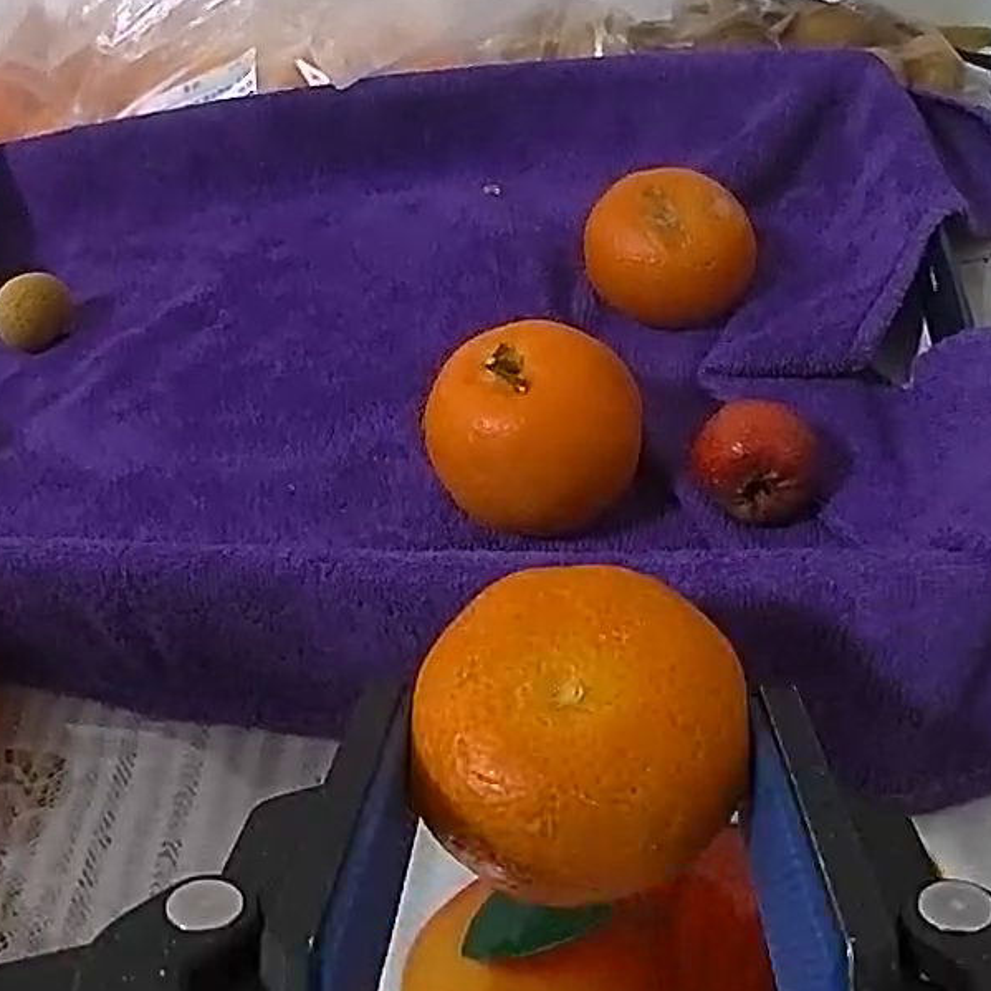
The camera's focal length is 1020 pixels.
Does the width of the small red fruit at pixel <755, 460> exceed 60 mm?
Nope
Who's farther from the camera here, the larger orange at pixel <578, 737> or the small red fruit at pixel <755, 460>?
small red fruit
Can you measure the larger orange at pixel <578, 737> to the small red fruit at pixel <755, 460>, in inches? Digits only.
3.6
